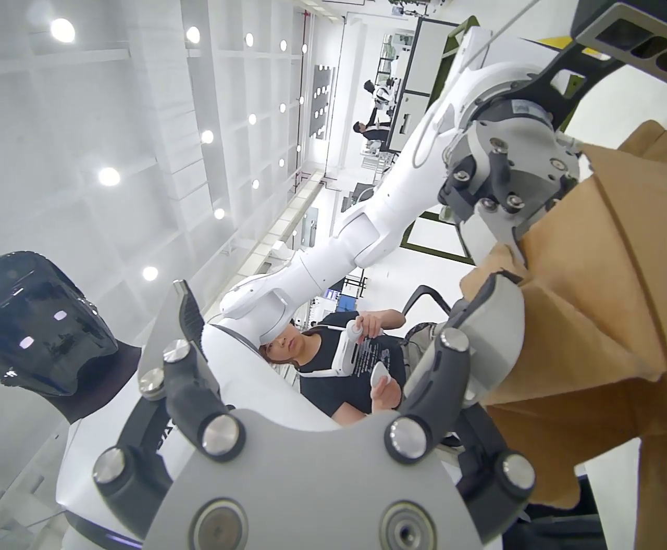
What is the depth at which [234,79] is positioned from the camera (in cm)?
449.6

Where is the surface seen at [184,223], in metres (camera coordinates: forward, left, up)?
(4.503, 2.483, 0.787)

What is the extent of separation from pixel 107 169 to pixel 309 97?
4985 millimetres

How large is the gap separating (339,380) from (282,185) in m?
6.393

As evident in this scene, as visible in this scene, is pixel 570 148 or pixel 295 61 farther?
pixel 295 61

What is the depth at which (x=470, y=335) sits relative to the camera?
0.267 feet

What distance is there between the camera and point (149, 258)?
422.2 cm

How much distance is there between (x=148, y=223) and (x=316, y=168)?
445.2 cm

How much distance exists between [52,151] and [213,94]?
8.233ft

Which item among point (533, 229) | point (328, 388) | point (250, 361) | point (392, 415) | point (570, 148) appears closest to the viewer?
point (392, 415)

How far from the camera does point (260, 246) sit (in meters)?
6.075

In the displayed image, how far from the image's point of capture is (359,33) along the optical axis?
514.8 cm

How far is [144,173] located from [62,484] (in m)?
4.674

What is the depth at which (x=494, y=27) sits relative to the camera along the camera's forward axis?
2080 mm

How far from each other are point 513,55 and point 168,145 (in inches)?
191.44

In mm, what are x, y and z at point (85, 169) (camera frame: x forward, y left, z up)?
(3158, 3125, 1303)

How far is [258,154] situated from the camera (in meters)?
5.635

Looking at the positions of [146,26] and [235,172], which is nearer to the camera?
[146,26]

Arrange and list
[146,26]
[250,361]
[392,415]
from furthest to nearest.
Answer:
1. [146,26]
2. [250,361]
3. [392,415]

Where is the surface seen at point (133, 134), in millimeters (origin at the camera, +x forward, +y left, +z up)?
(3540, 2756, 1947)

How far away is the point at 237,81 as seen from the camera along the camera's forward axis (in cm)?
458.0

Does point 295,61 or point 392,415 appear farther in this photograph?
point 295,61

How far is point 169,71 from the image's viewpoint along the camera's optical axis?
3.586m
